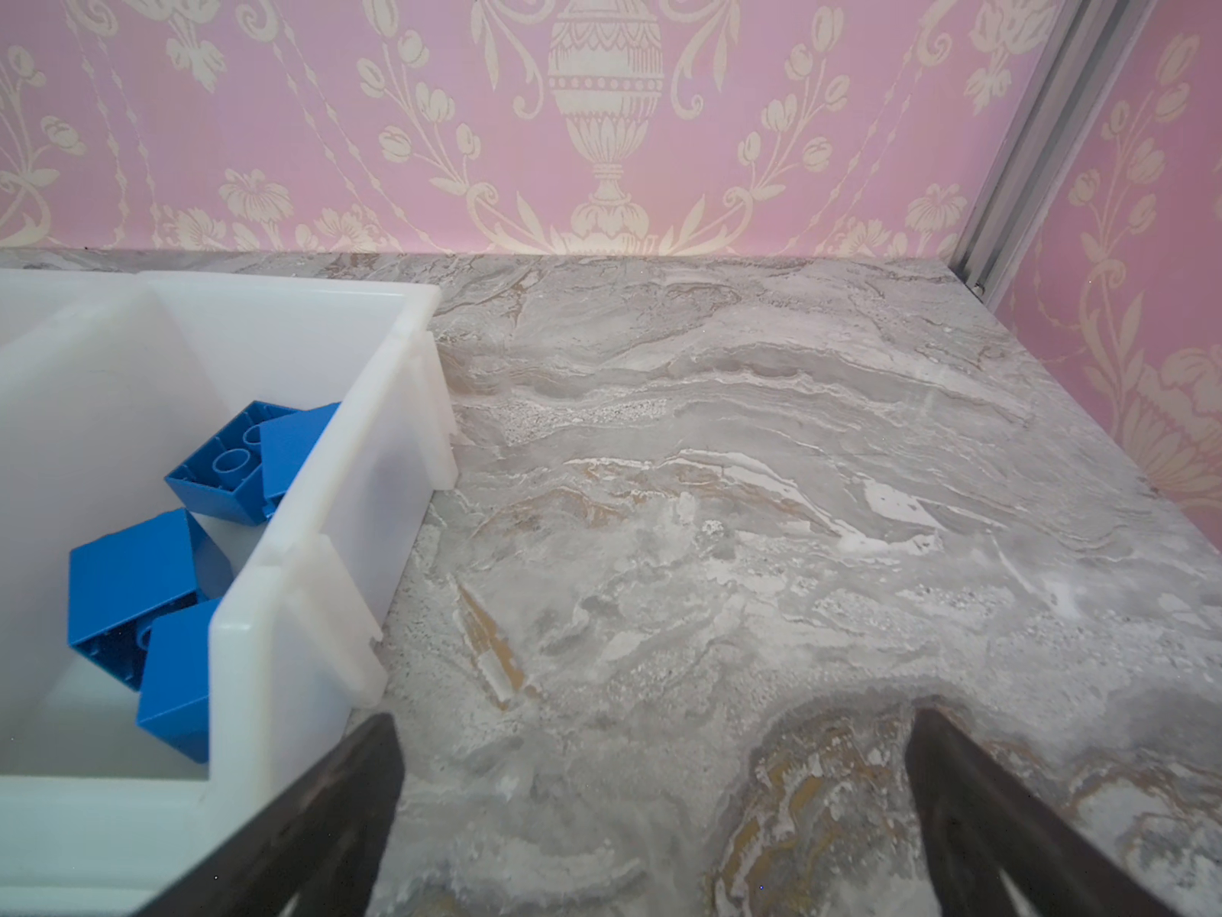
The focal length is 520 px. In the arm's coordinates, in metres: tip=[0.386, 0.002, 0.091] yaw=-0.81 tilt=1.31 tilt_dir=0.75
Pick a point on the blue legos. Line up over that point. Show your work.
Blue legos: at (134, 571)
Where the gripper would land: (637, 858)
Offset right in the picture ≈ -0.159 m
Offset up in the picture ≈ 0.061 m
Picture right, in the arm's axes = (cos(yaw), sin(yaw)) = (cos(-0.81), sin(-0.81)) = (0.689, -0.724)
Picture up, in the arm's axes = (-sin(yaw), cos(yaw)) = (0.724, 0.689)
Move = offset right × picture right + offset up × picture up = -0.159 × (0.689, -0.724) + 0.061 × (0.724, 0.689) = (-0.065, 0.157) m
Target = tip + move = (0.386, 0.002) + (-0.065, 0.157) = (0.321, 0.159) m
Distance to move = √((-0.065)² + 0.157²) = 0.170 m
Lined up before moving (within 0.02 m)? 0.170 ≥ 0.02, so no
